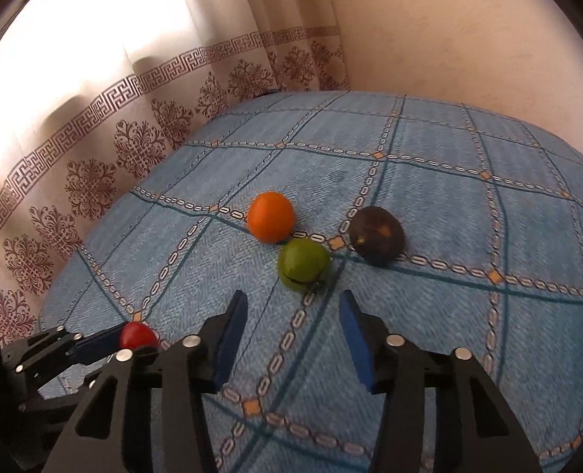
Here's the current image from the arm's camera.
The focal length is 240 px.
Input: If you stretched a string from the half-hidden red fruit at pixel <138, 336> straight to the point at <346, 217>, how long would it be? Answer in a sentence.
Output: It's about 17.6 cm.
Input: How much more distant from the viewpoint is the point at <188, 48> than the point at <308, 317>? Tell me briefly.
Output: 20.9 cm more distance.
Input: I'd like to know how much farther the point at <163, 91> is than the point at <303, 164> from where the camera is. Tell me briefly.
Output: By about 13.9 cm.
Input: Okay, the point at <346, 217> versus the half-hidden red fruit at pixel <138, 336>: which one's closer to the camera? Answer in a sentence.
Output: The half-hidden red fruit at pixel <138, 336> is nearer.
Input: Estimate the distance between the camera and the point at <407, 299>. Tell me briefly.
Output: Maybe 13.3 cm.
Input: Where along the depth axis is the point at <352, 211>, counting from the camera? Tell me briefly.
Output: Somewhere near 19.2 cm.
